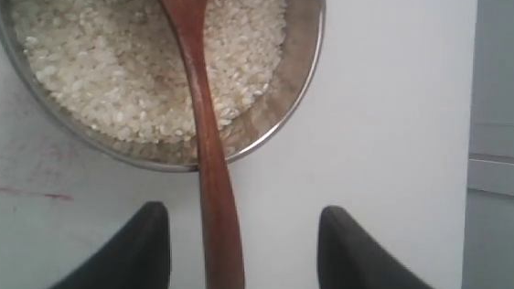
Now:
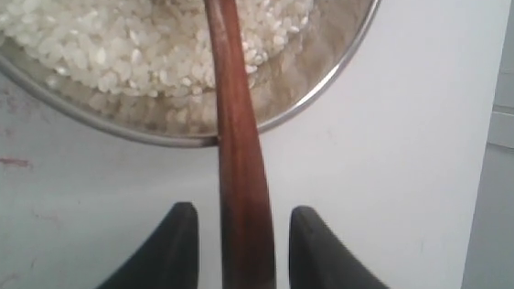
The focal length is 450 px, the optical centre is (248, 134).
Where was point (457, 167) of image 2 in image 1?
[433, 208]
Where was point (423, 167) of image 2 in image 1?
[399, 207]
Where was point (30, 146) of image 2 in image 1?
[71, 185]
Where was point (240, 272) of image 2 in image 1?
[208, 250]
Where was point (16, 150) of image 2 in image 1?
[62, 188]
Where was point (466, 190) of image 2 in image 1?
[446, 229]
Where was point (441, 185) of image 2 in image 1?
[418, 223]
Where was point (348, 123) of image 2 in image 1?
[323, 167]
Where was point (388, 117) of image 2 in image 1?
[359, 163]
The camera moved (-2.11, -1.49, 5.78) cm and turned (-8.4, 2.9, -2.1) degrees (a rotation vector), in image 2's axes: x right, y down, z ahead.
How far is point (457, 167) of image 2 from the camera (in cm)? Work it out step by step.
Same point in image 1: (433, 208)
Lens distortion: small
Corrected for the turn = (433, 208) rotated by (8.4, -2.9, 2.1) degrees = (403, 147)
Shift in x = 403 - 457 = -54 px
Pixels from centre = 403 - 248 = 155 px
Depth = (focal length × move right - pixels from centre × move ahead) / shift = (450 × (-2.11) - 155 × 5.78) / (-54) = (-949.5 - 895.9) / (-54) = -1845.4 / (-54) = 34.2 cm
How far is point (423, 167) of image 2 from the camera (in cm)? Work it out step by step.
Same point in image 1: (399, 207)
Lens distortion: small
Corrected for the turn = (399, 207) rotated by (8.4, -2.9, 2.1) degrees = (371, 145)
Shift in x = 371 - 423 = -52 px
Pixels from centre = 371 - 248 = 123 px
Depth = (focal length × move right - pixels from centre × move ahead) / shift = (450 × (-2.11) - 123 × 5.78) / (-52) = (-949.5 - 710.94) / (-52) = -1660.44 / (-52) = 31.9 cm
